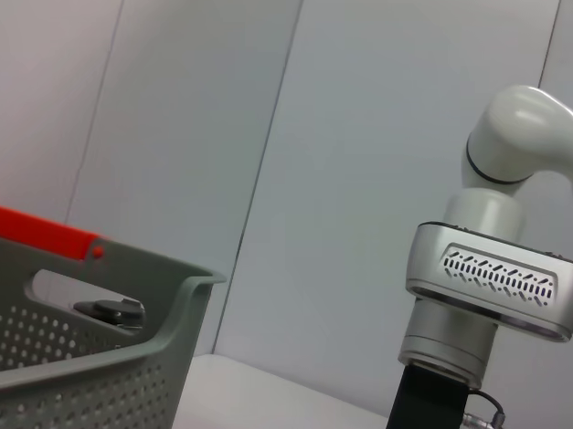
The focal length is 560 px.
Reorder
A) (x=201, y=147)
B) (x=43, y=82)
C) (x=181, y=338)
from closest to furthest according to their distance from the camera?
(x=181, y=338) < (x=43, y=82) < (x=201, y=147)

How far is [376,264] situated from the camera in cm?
85.9

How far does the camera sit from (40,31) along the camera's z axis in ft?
1.597

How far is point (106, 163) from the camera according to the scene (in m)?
0.595

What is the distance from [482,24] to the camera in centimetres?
85.2

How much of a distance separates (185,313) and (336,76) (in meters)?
0.661

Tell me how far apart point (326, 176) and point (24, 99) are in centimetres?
50.0

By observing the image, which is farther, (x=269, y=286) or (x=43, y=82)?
(x=269, y=286)

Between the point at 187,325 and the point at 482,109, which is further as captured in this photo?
the point at 482,109

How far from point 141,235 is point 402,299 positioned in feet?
1.327

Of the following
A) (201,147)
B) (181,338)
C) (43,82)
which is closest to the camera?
(181,338)

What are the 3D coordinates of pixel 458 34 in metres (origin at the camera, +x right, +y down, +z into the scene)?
(0.261, -0.275, 0.859)

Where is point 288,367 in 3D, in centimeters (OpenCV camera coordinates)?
(0.3, 24.2, 88.1)

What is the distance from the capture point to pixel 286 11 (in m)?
0.899

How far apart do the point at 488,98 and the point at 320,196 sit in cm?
29.0

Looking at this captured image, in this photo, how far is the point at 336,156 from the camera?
2.916ft

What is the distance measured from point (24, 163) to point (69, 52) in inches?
4.44

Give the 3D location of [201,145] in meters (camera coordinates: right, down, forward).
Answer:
(-0.115, -0.094, 0.753)

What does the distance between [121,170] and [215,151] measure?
193 millimetres

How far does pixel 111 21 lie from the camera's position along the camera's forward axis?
560 millimetres

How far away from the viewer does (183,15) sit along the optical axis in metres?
0.662

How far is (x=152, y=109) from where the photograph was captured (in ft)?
2.114

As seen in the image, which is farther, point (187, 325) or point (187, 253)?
point (187, 253)
